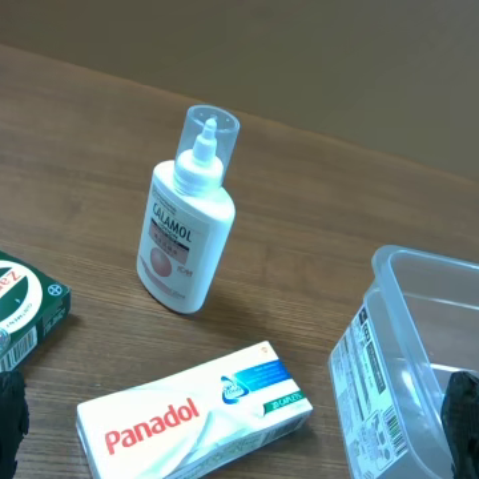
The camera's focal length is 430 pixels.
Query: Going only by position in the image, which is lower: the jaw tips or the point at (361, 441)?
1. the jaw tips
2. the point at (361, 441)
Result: 2
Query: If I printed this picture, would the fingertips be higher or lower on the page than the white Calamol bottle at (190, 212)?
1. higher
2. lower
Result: 2
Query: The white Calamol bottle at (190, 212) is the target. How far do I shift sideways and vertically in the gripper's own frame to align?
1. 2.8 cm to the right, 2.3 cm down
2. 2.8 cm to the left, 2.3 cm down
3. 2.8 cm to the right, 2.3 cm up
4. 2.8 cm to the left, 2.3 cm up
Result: 2
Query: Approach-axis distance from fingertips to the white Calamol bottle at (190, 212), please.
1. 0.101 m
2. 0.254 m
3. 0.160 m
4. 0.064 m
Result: 3
